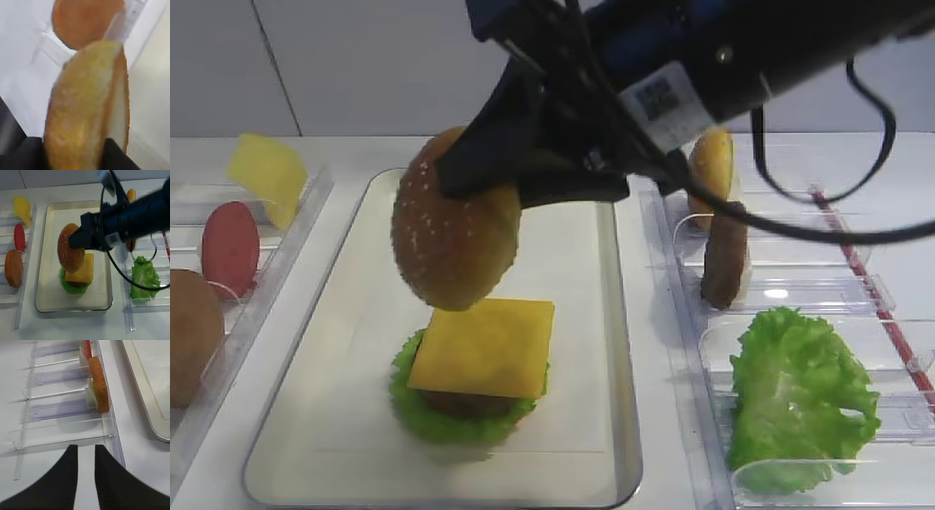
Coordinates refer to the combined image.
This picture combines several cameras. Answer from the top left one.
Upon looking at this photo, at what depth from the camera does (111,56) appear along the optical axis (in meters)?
0.12

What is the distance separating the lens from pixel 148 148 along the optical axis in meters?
0.34

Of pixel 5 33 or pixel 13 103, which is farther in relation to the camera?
pixel 5 33

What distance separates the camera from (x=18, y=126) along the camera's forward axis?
21.62 inches

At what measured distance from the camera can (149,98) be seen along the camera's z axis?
13.89 inches

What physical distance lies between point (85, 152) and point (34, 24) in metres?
0.50

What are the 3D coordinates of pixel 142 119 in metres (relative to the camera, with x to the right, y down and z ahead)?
(0.066, 0.039, 0.354)

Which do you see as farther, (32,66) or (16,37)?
(16,37)

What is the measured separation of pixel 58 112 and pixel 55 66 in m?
0.40

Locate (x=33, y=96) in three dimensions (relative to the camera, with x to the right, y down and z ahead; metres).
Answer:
(-0.091, 0.020, 0.533)

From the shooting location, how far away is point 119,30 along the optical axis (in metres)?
0.39

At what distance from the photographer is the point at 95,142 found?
0.333 ft

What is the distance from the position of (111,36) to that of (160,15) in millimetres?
64

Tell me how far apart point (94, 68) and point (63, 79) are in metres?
0.01

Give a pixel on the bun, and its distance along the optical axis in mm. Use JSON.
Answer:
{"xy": [85, 131], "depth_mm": 100}

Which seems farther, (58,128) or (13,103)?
(13,103)

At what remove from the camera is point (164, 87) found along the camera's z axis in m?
0.34

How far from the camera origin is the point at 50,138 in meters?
0.10
